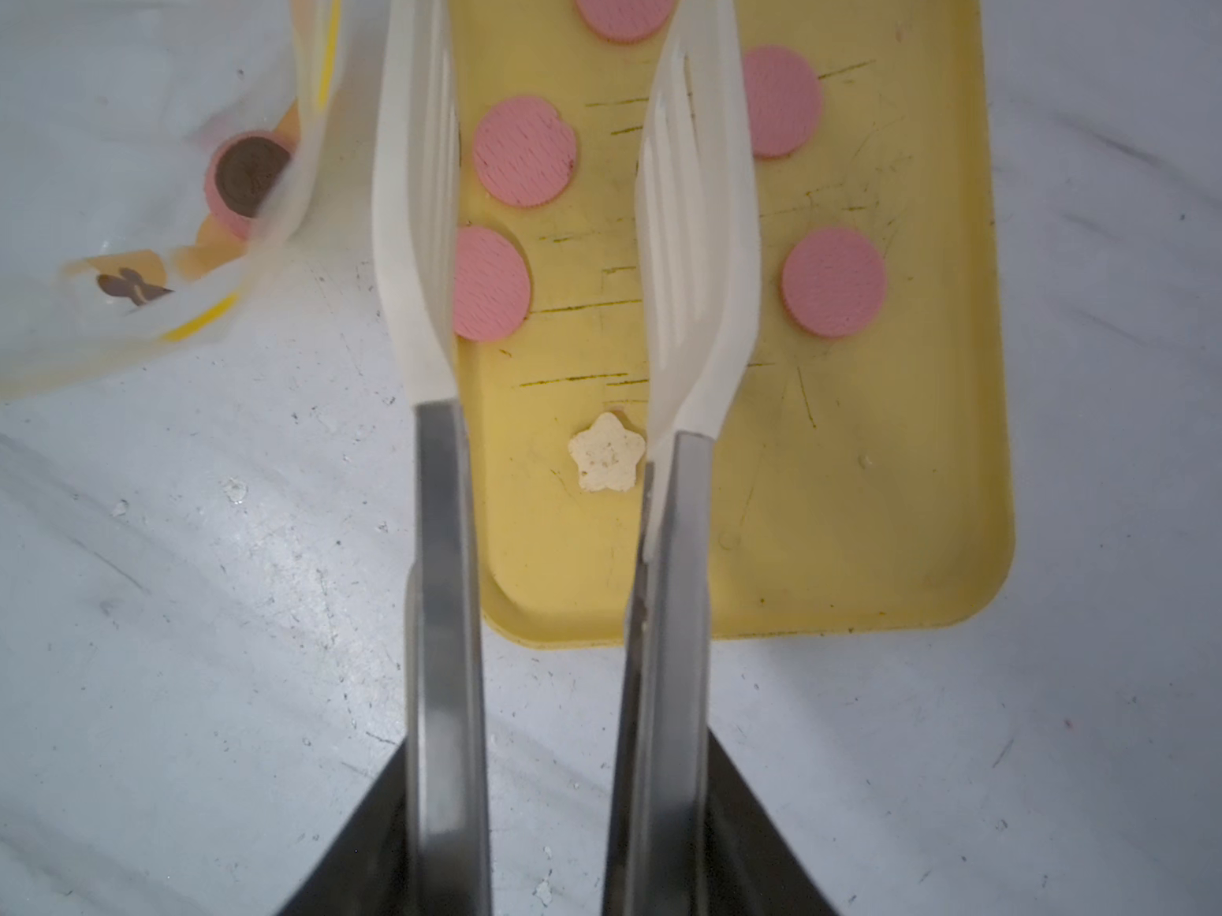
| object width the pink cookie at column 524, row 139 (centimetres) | 4.1 |
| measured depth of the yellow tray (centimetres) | 22.0 |
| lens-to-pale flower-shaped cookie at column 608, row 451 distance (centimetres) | 21.5 |
